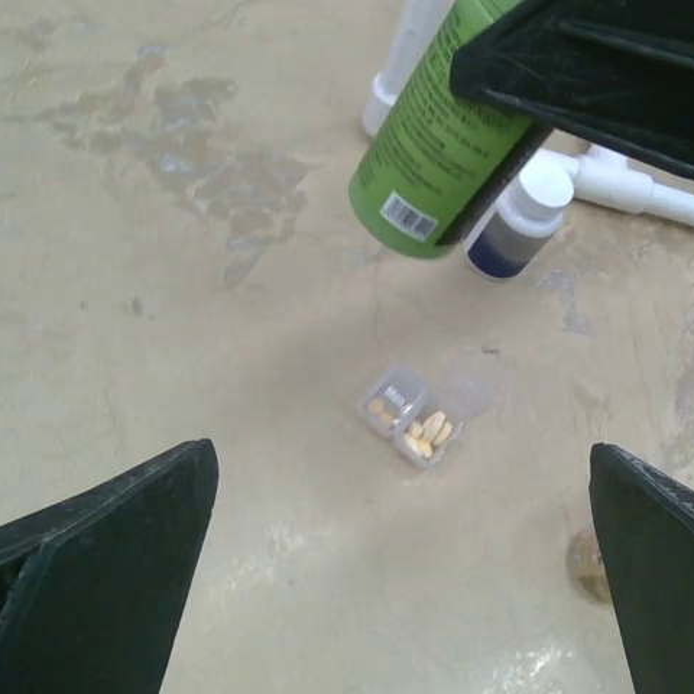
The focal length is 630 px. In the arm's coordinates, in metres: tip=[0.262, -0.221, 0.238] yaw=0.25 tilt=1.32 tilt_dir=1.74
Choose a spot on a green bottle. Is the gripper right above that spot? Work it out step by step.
Green bottle: pixel (443, 145)
Where the gripper would land: (292, 572)
Error right in the image ≈ 0.011 m
Error up in the image ≈ 0.103 m
Image right, in the arm's axes = (cos(yaw), sin(yaw)) = (cos(0.25), sin(0.25)) = (0.969, 0.247)
Image up, in the arm's axes = (-sin(yaw), cos(yaw)) = (-0.247, 0.969)
Move = error right × image right + error up × image up = 0.011 × (0.969, 0.247) + 0.103 × (-0.247, 0.969) = (-0.015, 0.103) m
New position = tip + move = (0.262, -0.221) + (-0.015, 0.103) = (0.247, -0.118) m
Length of the move = √((-0.015)² + 0.103²) = 0.104 m
Lined up (within 0.02 m)? 0.104 ≥ 0.02, so no
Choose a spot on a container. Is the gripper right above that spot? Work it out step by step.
Container: pixel (524, 223)
Where the gripper would land: (292, 572)
Error right in the image ≈ 0.118 m
Error up in the image ≈ 0.212 m
Image right, in the arm's axes = (cos(yaw), sin(yaw)) = (cos(0.25), sin(0.25)) = (0.969, 0.247)
Image up, in the arm's axes = (-sin(yaw), cos(yaw)) = (-0.247, 0.969)
Move = error right × image right + error up × image up = 0.118 × (0.969, 0.247) + 0.212 × (-0.247, 0.969) = (0.062, 0.235) m
New position = tip + move = (0.262, -0.221) + (0.062, 0.235) = (0.324, 0.014) m
Length of the move = √(0.062² + 0.235²) = 0.243 m
Lined up (within 0.02 m)? 0.243 ≥ 0.02, so no
